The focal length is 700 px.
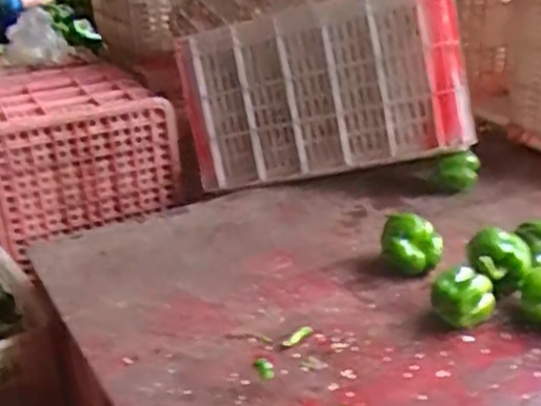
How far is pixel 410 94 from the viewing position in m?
1.237

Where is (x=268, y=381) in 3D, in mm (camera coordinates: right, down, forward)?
(-3, 203, 794)

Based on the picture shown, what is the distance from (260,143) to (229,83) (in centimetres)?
13.8

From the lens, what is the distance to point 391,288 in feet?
3.127

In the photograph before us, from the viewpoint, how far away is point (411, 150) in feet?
4.198

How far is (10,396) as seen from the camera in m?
0.999

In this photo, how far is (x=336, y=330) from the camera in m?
0.871

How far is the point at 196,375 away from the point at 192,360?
27 mm

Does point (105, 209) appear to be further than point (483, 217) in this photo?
Yes

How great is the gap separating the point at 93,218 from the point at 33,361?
46.4cm

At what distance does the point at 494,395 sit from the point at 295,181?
0.628 meters

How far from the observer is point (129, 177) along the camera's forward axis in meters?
1.391

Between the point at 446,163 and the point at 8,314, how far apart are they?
2.600 ft

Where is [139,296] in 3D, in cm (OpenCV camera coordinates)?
(-18.6, 13.3, 99.9)

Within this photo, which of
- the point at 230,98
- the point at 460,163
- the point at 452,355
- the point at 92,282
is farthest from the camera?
the point at 230,98

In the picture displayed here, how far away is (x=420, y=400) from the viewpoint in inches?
29.47

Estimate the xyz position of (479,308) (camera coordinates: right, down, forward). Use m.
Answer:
(0.253, 0.127, 0.846)

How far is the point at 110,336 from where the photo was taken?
92.0cm

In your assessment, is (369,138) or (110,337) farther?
(369,138)

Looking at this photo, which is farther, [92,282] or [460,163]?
[460,163]

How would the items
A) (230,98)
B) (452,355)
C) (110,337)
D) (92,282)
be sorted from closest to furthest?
(452,355) < (110,337) < (92,282) < (230,98)

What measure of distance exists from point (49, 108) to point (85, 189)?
1.028 ft

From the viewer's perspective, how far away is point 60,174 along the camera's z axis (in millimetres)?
1377
